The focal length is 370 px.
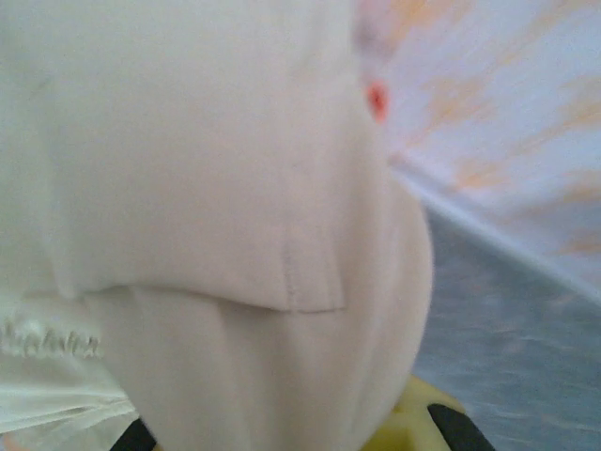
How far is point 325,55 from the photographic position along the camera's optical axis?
0.871 ft

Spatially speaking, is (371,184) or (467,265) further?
(467,265)

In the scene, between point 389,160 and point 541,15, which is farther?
point 389,160

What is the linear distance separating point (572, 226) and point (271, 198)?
31.9 centimetres

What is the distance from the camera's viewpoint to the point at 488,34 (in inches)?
9.35

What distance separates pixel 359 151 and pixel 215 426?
0.212 metres

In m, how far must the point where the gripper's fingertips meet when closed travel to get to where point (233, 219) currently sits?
0.131

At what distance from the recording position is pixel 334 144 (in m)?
0.249

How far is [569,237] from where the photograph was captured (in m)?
0.376

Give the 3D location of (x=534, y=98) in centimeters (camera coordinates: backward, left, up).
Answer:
(-26.2, -17.1, 9.2)

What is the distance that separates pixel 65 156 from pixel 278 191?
0.406 ft

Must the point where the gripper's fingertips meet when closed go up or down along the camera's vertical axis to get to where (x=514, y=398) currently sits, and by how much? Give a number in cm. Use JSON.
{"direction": "down", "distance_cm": 12.9}

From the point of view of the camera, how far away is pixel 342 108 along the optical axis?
259 mm

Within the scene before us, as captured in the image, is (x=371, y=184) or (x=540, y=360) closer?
(x=371, y=184)

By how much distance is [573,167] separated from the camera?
0.981 ft

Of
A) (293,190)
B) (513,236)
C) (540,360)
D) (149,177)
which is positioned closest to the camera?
(149,177)

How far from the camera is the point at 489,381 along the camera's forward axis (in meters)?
0.347

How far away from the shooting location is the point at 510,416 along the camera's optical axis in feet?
1.127

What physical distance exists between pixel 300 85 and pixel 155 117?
9.9 cm

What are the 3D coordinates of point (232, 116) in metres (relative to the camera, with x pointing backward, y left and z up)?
(-0.235, 0.040, 0.070)

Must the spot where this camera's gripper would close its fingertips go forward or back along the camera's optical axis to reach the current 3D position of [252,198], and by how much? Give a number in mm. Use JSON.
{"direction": "forward", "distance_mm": 128}

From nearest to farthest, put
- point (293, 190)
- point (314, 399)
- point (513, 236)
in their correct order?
1. point (314, 399)
2. point (293, 190)
3. point (513, 236)

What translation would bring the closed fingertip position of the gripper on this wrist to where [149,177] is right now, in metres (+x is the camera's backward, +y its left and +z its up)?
(-0.116, 0.084, 0.063)

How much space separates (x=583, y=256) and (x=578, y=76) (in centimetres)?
24.1

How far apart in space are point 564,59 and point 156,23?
262 millimetres

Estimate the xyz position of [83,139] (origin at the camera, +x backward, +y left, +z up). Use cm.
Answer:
(-21.2, 12.3, 5.0)

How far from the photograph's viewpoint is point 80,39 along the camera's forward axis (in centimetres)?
22.8
